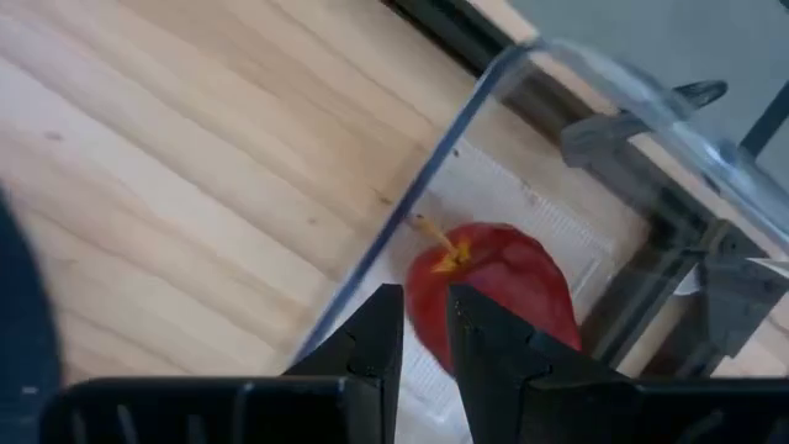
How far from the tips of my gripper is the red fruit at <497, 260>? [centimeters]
6.5
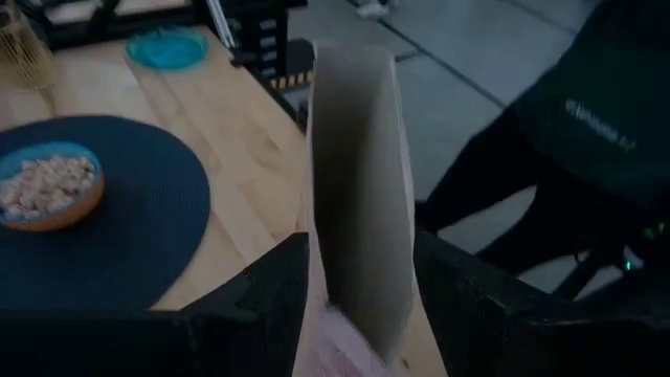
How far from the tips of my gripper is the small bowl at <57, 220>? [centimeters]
43.3
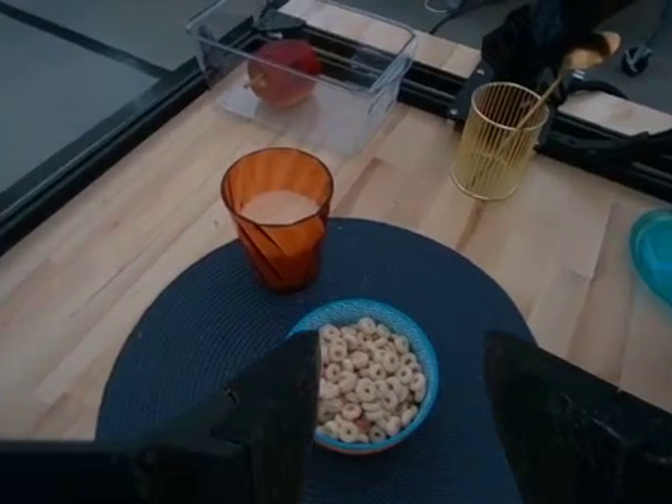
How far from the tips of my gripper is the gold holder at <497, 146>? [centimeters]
44.7
